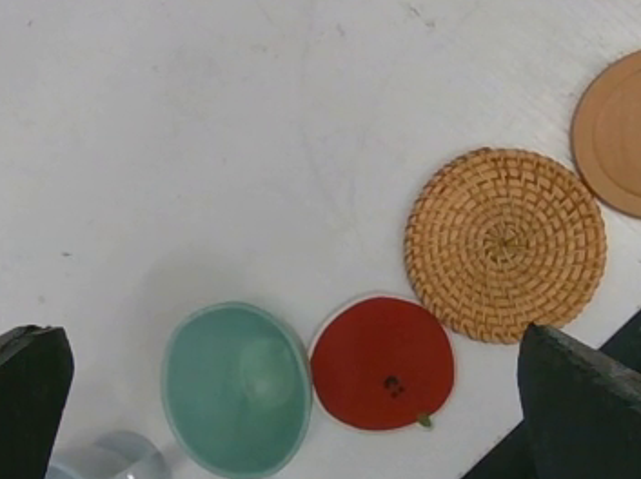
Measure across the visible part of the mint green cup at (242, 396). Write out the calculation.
True size: about 9.7 cm
Edge pixels: (189, 315), (287, 463)
Apparent size = sqrt((287 - 189)^2 + (463 - 315)^2) = 178 px
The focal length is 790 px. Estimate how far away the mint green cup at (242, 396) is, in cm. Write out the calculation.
Depth = focal length * true size / apparent size = 790 * 9.7 / 178 = 43.1 cm
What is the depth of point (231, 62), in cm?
48.3
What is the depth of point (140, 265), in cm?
50.7
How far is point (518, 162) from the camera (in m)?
0.430
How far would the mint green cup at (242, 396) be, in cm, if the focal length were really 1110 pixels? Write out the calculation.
Depth = focal length * true size / apparent size = 1110 * 9.7 / 178 = 60.5 cm
